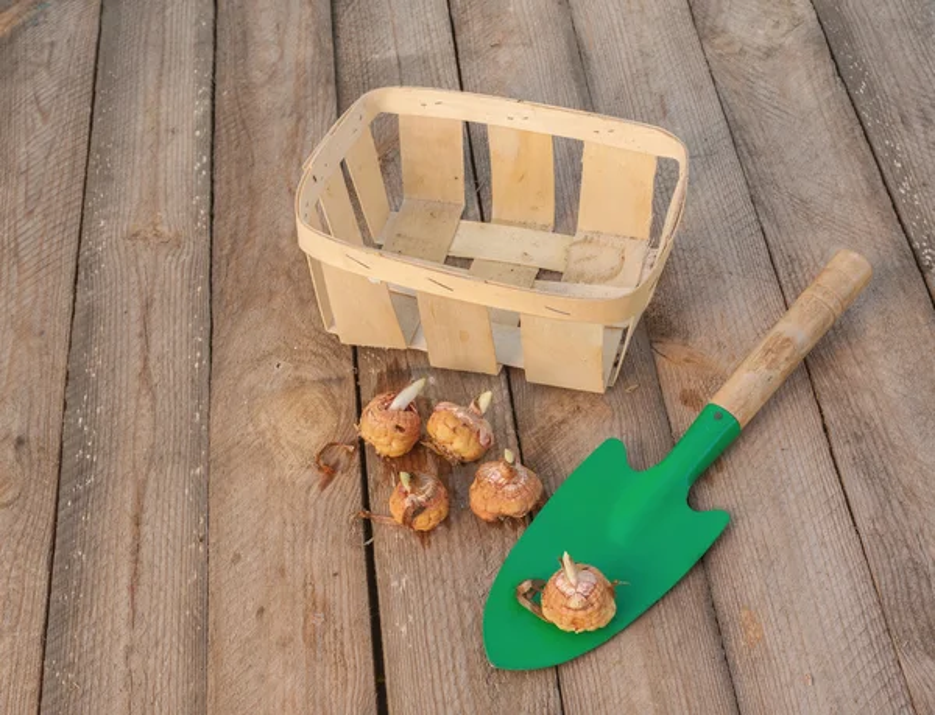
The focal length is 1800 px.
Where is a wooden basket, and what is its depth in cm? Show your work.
Location: (499, 256)
Edges: (296, 218), (667, 253)
Span in the image = sqrt((667 - 296)**2 + (253 - 218)**2) = 373 px
True span ~ 20.7 cm
Depth = focal length * true span / span in the image = 1800 * 20.7 / 373 = 99.9 cm
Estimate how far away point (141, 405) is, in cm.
99.2
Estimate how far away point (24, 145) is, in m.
1.146
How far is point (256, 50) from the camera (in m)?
1.199
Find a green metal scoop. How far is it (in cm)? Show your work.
Location: (652, 497)
Edges: (496, 665), (867, 264)
Span in the image = sqrt((867 - 496)**2 + (665 - 264)**2) = 546 px
True span ~ 27.8 cm
Depth = focal length * true span / span in the image = 1800 * 27.8 / 546 = 91.6 cm
